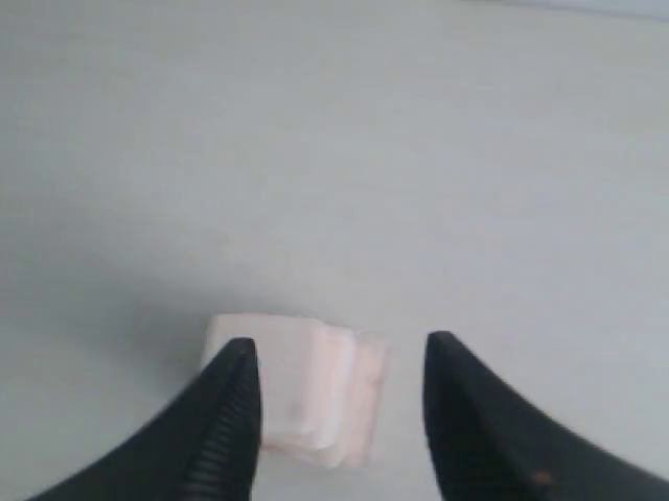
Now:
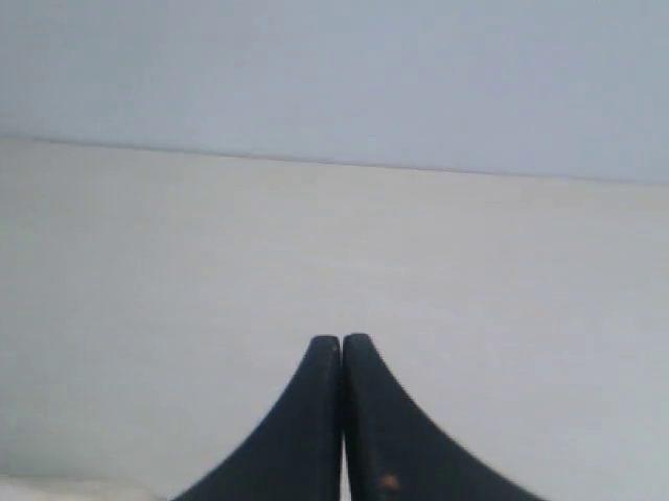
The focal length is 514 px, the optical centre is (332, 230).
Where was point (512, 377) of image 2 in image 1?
out of view
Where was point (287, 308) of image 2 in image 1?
[503, 178]
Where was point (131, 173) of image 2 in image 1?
[323, 19]
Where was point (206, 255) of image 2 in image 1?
[412, 115]
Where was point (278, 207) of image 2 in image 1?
[489, 65]
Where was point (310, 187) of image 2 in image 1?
[526, 43]
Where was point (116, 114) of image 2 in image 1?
out of view
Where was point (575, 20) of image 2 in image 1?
out of view
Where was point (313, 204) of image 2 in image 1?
[528, 64]
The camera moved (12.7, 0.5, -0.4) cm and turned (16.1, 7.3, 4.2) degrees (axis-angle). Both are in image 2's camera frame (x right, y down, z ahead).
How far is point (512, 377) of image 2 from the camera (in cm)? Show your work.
In image 1: out of view, so can't triangulate
Estimated depth ≈ 40.2 cm
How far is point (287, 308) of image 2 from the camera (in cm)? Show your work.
In image 1: (503, 178)
Lens distortion: small
Corrected for the turn = (503, 178) rotated by (-16.1, -7.3, -4.2) degrees = (435, 313)
Shift in x = 435 - 287 = 148 px
Pixels from centre = 435 - 332 = 103 px
Depth = (focal length * move right - pixels from centre * move ahead) / shift = (514 * 12.7 - 103 * (-0.4)) / 148 = (6527.8 - (-41.2)) / 148 = 6569 / 148 = 44.4 cm
